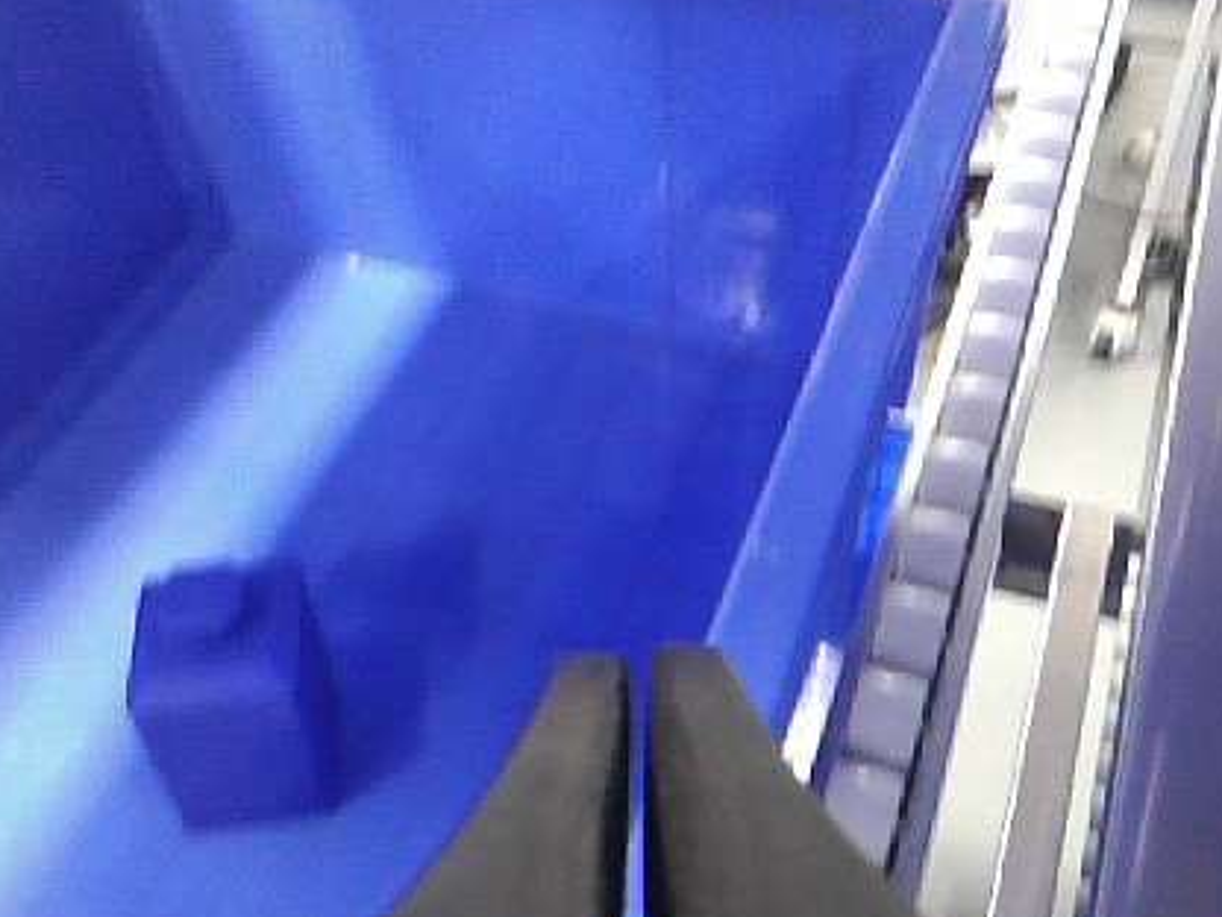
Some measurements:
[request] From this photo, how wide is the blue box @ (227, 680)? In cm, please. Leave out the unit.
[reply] 5.7
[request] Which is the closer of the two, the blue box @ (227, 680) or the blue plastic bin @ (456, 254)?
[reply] blue box
